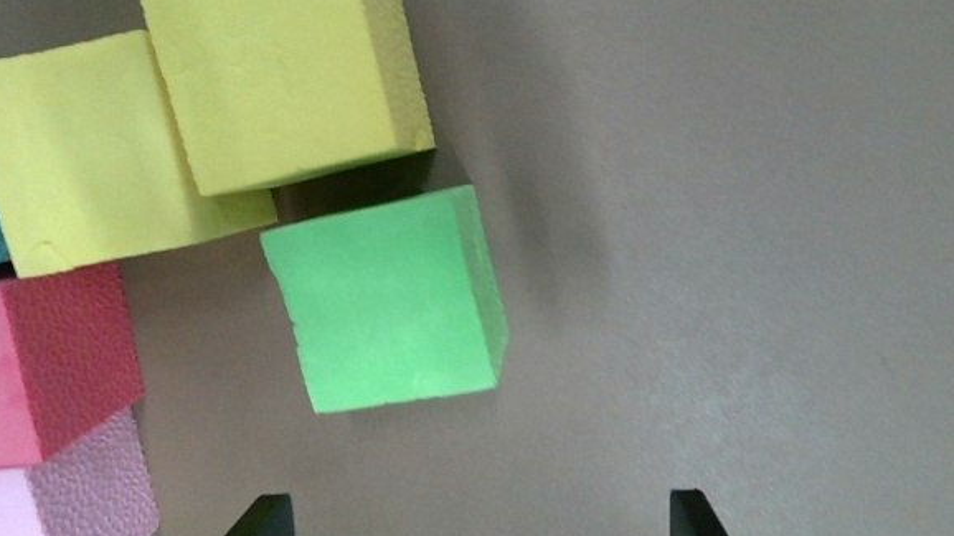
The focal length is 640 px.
Considering only the image's vertical axis, the way the yellow block seen at (284, 56) lies from the pink block seen at (76, 515) is up.
Taking the pink block seen at (76, 515) as reference, the yellow block seen at (284, 56) appears on the right side in the photo.
In image terms, to be aligned with the gripper, the green block seen at (391, 296) must travel to the right.
Vertical direction of the yellow block seen at (284, 56) from the green block seen at (391, 296) in the frame: up
